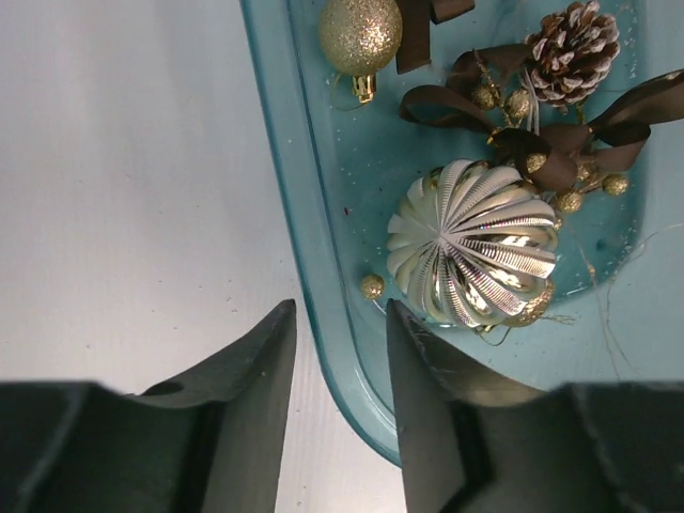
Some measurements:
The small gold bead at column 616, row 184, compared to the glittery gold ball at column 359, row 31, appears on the right side in the image.
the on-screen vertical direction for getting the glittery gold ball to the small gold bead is down
